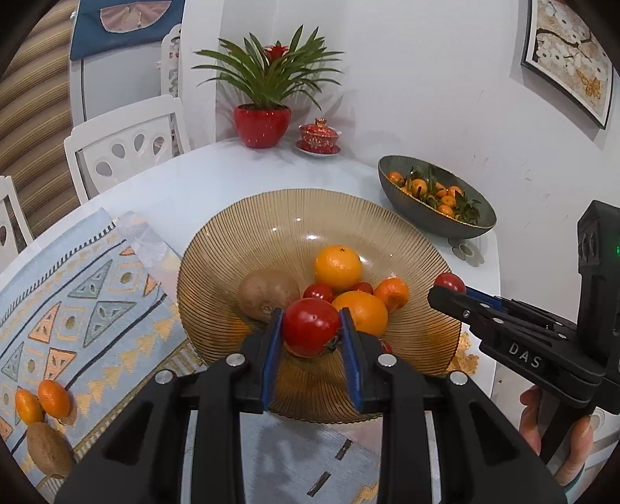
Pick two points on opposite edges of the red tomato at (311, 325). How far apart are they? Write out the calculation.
True size ~ 3.1 cm
Edge pixels: (305, 358), (317, 297)
Size in the image = sqrt((317 - 305)**2 + (358 - 297)**2) = 62 px
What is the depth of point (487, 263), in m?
0.379
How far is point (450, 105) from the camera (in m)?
0.399
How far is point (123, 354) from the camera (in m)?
0.168
